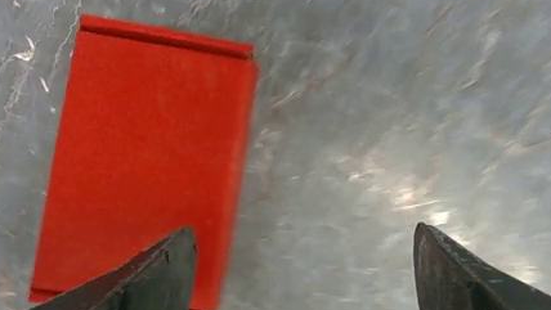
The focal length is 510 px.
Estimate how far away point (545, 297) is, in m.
0.093
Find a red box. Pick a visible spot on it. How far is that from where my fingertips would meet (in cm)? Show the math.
Where the fingertips would meet: pixel (302, 241), depth: about 14.9 cm
Red box: pixel (152, 140), depth: about 22.6 cm
Ahead = object depth - fingertip depth = 22.6 - 14.9 = 7.7 cm
Right of the fingertips: about -6.8 cm
Down from the fingertips: about -3.5 cm
Distance = sqrt(ahead^2 + right^2 + down^2) = sqrt(7.7^2 + (-6.8)^2 + (-3.5)^2) = 10.9 cm
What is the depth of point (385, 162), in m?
0.264
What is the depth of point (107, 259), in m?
0.221
